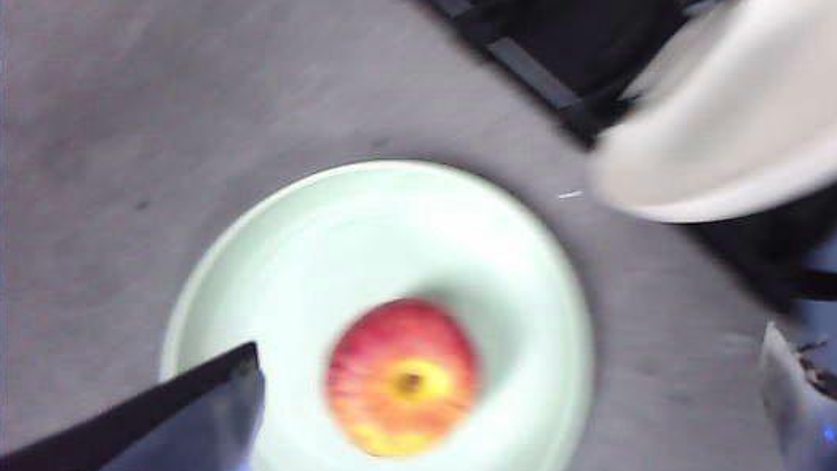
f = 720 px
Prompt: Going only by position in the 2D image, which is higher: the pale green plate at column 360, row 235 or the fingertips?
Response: the pale green plate at column 360, row 235

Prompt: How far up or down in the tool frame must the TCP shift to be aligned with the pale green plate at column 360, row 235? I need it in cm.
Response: 6.8 centimetres down

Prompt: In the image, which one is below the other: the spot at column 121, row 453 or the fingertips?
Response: the spot at column 121, row 453

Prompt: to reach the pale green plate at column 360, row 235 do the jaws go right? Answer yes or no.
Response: no

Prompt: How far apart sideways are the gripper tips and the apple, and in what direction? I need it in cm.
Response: 5.0 centimetres left

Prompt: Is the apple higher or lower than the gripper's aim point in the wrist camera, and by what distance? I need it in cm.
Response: 10.1 centimetres down

